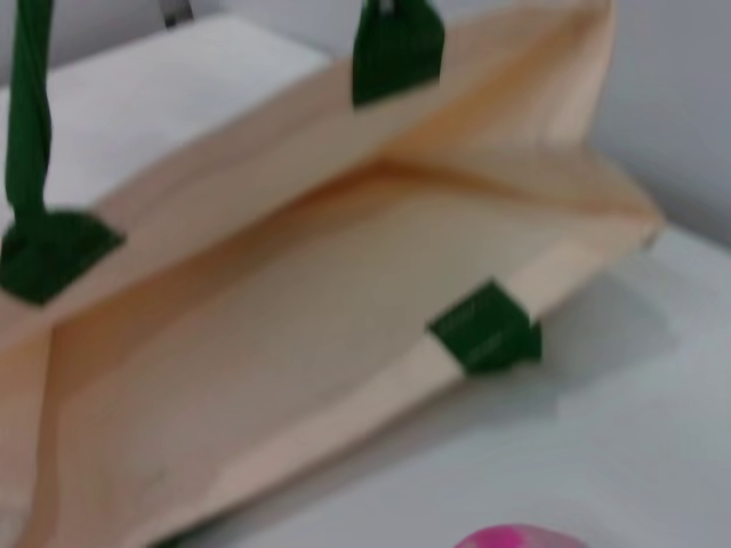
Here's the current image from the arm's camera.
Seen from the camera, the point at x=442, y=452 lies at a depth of 33.5 centimeters.
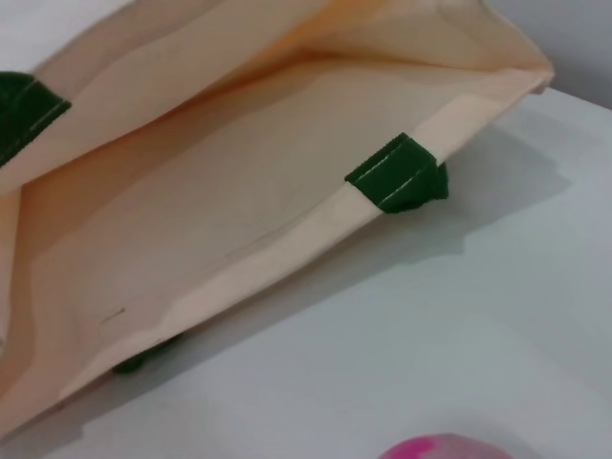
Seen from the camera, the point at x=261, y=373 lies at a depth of 30.0 centimeters.
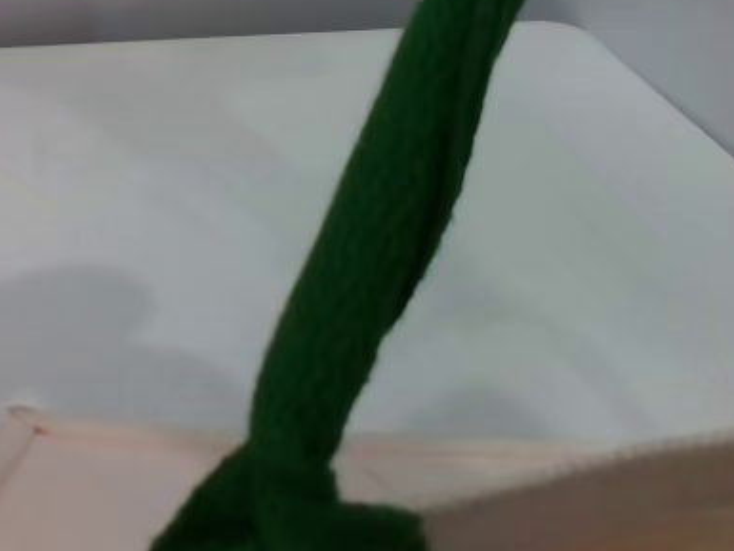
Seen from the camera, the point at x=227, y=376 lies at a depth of 48.5 centimeters.
